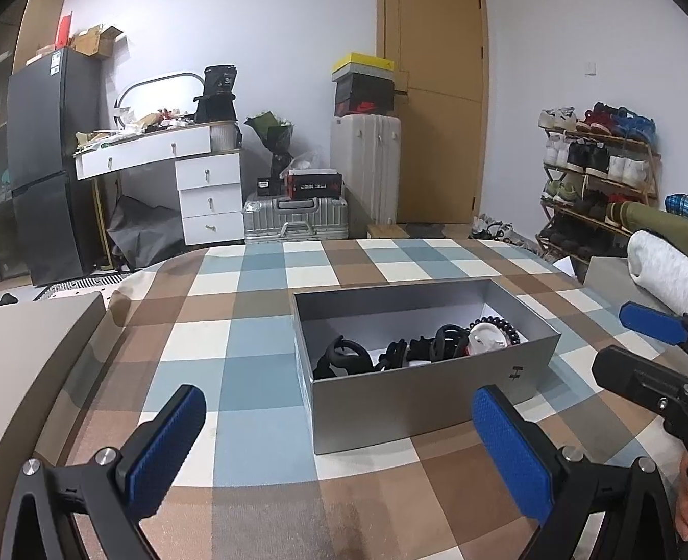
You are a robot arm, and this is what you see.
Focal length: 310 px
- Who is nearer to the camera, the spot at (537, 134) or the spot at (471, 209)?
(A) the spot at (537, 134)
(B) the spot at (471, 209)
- (A)
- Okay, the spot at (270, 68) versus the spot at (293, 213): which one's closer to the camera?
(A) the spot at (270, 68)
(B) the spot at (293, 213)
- (B)
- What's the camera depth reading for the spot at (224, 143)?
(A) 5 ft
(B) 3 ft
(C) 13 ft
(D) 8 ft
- (A)
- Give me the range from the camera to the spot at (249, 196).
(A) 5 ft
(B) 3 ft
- (A)
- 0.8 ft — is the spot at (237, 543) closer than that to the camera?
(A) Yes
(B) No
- (A)
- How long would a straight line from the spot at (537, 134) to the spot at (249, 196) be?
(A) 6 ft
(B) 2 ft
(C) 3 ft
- (A)
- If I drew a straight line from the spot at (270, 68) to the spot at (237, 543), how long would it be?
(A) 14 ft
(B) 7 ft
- (B)
